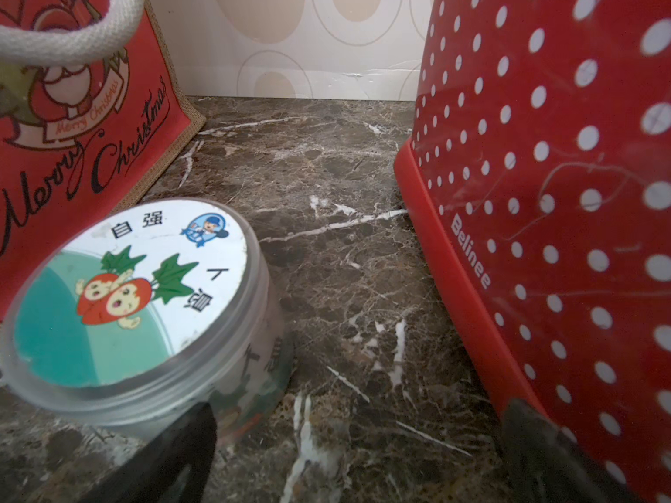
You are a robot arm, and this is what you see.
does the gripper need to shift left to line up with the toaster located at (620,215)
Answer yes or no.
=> no
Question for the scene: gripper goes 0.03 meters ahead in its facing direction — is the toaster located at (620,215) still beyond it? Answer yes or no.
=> no
